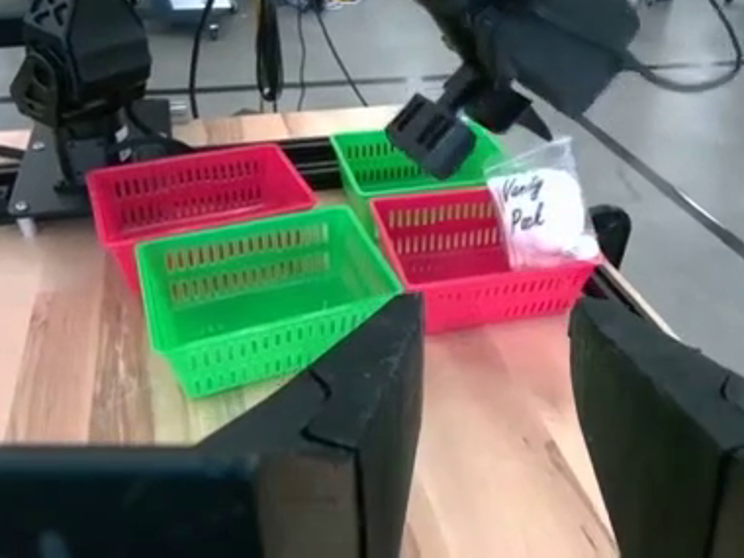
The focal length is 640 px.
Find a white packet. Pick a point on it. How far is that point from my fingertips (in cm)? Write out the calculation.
Where the fingertips would meet: at (500, 317), depth ≈ 10.9 cm
White packet: at (535, 185), depth ≈ 47.7 cm
Ahead = object depth - fingertip depth = 47.7 - 10.9 = 36.8 cm
Right of the fingertips ≈ 6.2 cm
Down from the fingertips ≈ -3.6 cm
Straight-line distance = √(ahead² + right² + down²) = √(36.8² + 6.2² + (-3.6)²) = 37.5 cm
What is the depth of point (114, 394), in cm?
39.0
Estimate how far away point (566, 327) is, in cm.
48.1
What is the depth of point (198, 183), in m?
0.54
